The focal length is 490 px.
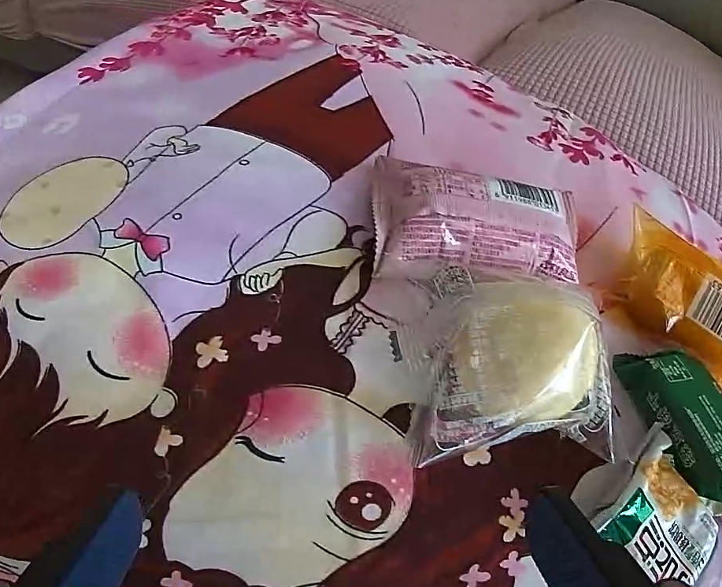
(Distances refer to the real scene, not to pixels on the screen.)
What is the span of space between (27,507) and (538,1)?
74.8 centimetres

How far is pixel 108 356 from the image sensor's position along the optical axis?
0.559 ft

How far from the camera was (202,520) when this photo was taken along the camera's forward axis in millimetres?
147

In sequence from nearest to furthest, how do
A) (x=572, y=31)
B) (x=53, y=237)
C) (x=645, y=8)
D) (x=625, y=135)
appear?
(x=53, y=237) < (x=625, y=135) < (x=572, y=31) < (x=645, y=8)

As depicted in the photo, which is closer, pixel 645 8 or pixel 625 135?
pixel 625 135

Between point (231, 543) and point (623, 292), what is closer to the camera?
point (231, 543)

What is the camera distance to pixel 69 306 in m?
0.175

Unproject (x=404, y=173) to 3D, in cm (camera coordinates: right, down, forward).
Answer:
(1.9, -5.3, 20.9)

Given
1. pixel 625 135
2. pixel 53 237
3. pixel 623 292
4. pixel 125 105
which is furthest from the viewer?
pixel 625 135

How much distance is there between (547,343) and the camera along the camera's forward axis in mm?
150

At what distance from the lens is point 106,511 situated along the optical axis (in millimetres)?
83

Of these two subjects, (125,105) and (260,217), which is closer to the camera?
(260,217)

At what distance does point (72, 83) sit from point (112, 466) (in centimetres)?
24.2

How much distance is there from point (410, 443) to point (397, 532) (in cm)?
3.3

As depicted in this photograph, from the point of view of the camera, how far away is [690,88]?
0.414 m

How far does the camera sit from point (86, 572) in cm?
6.9

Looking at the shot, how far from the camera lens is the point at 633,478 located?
149 mm

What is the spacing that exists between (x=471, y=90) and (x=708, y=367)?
22.9cm

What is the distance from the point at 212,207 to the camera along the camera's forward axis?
20.6cm

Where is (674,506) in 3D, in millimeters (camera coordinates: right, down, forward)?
(125, 77, 146)

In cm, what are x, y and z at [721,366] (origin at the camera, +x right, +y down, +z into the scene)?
(18.3, 3.0, 19.3)

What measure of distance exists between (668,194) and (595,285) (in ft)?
0.446

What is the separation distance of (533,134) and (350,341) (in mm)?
198
